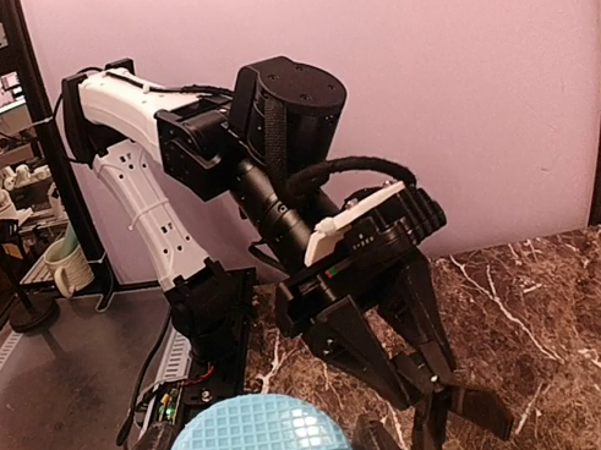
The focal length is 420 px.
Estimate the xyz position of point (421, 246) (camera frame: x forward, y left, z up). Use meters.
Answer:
(0.771, -0.229, -0.040)

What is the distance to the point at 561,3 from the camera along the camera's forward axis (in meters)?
0.559

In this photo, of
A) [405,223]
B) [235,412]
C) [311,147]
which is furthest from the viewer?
[311,147]

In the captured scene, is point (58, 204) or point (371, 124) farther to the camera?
point (58, 204)

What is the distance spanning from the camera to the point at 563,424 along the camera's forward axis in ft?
1.251

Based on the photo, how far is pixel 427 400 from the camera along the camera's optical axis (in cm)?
21.7

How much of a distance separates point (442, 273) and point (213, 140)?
495mm

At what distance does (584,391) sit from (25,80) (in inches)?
36.71

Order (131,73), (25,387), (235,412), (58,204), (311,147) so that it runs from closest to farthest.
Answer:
(235,412)
(311,147)
(131,73)
(25,387)
(58,204)

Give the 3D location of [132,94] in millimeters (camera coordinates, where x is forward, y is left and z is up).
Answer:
(383, 166, 132)

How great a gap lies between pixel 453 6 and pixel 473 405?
0.586 meters

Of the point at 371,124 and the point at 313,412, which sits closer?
the point at 313,412

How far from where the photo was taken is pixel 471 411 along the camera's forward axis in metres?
0.208

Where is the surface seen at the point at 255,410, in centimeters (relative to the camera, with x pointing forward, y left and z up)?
(7.9, 0.9, -3.8)

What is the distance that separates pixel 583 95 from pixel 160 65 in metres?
0.743

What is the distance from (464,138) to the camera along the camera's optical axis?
0.670m

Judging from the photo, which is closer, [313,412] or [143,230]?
[313,412]

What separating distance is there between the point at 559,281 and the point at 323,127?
55.1cm

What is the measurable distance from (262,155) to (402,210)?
4.74 inches

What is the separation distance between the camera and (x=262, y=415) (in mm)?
78

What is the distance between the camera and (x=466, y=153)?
0.683 meters

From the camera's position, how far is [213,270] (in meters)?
0.513

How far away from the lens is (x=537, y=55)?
604mm
